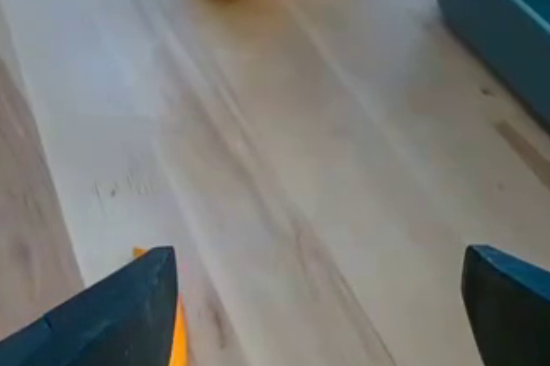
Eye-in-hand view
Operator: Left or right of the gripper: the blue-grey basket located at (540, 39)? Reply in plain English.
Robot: The lateral correction needed for the blue-grey basket located at (540, 39) is to the right.
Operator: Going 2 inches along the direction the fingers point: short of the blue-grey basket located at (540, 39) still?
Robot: Yep
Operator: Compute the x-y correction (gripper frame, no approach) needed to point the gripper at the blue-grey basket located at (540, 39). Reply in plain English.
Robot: In the gripper's own frame, pointing the fingers straight at the blue-grey basket located at (540, 39) calls for a shift of 3.4 inches to the right and 1.2 inches up.
